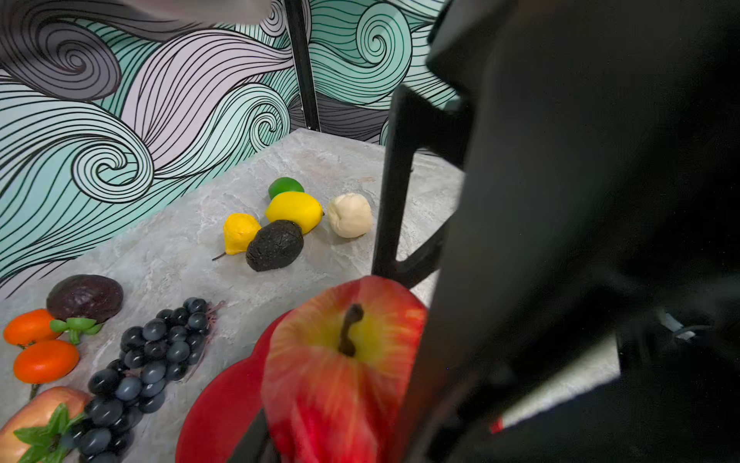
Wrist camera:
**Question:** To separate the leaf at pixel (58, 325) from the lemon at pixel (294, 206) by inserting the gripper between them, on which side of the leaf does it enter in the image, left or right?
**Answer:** right

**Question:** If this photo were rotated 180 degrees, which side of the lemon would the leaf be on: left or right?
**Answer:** right

